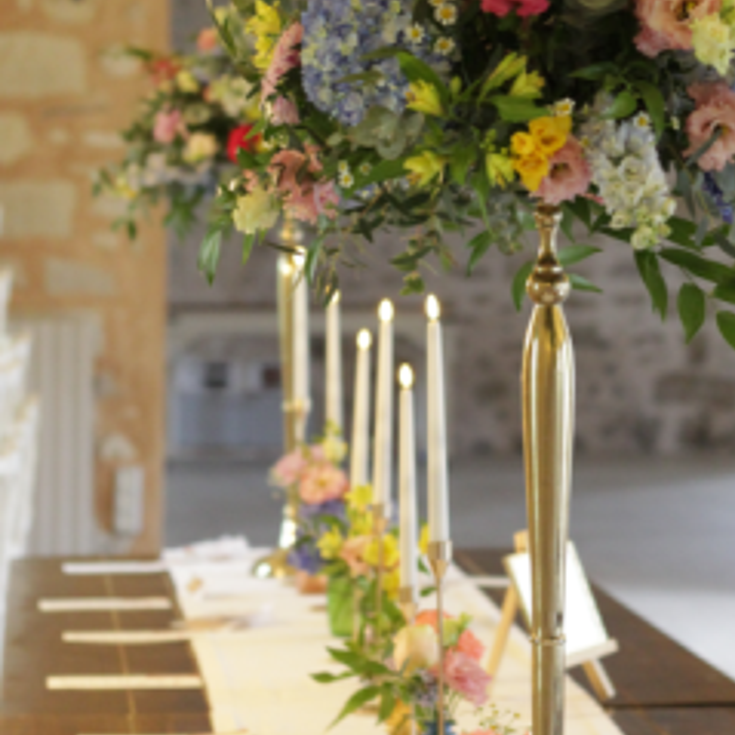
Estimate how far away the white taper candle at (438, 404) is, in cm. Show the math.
Endpoints: (435, 296), (438, 542)
Actual size ≈ 25.5 cm
Size in the image = √((438 - 435)² + (542 - 296)²) = 246 px
Focal length ≈ 3660 px
Depth = focal length · actual size / size in the image = 3660 · 25.5 / 246 = 379.4 cm
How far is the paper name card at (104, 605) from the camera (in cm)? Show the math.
Endpoints: (37, 606), (171, 602)
Actual size ≈ 19.2 cm
Size in the image = √((171 - 37)² + (606 - 602)²) = 134 px
Depth = focal length · actual size / size in the image = 3660 · 19.2 / 134 = 524.4 cm
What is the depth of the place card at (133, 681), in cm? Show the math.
Endpoints: (44, 681), (202, 681)
Actual size ≈ 19.7 cm
Size in the image = 202 - 44 = 158 px
Depth = focal length · actual size / size in the image = 3660 · 19.7 / 158 = 456.3 cm
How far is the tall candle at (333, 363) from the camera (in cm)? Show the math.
Endpoints: (333, 290), (333, 437)
Actual size ≈ 20.5 cm
Size in the image = 437 - 290 = 147 px
Depth = focal length · actual size / size in the image = 3660 · 20.5 / 147 = 510.4 cm
